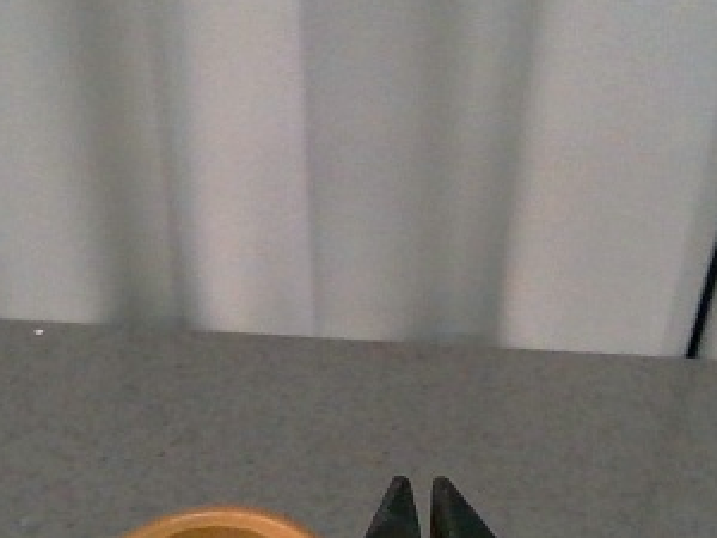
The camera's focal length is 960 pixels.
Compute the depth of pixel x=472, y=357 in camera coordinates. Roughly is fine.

59 centimeters

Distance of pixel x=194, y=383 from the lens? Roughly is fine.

56 centimeters

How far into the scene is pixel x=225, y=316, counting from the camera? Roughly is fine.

61 centimeters

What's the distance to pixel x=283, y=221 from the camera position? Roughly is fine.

56 centimeters

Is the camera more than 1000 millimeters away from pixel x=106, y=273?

nope

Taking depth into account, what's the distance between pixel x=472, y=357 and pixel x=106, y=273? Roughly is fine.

24 centimeters

